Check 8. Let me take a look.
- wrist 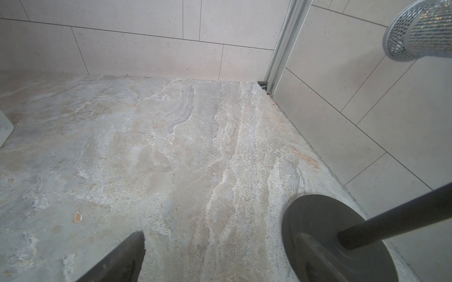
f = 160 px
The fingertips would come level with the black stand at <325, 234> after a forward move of 5.1 centimeters.
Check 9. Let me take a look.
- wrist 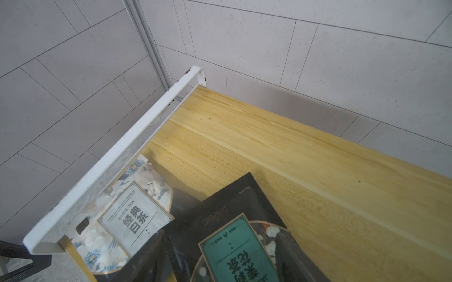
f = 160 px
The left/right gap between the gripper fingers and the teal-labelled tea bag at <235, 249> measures 1.0 centimeters to the right.
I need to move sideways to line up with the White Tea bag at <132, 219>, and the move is 6.8 centimeters to the left.
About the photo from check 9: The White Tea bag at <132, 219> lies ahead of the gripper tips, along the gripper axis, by 2.4 centimeters.
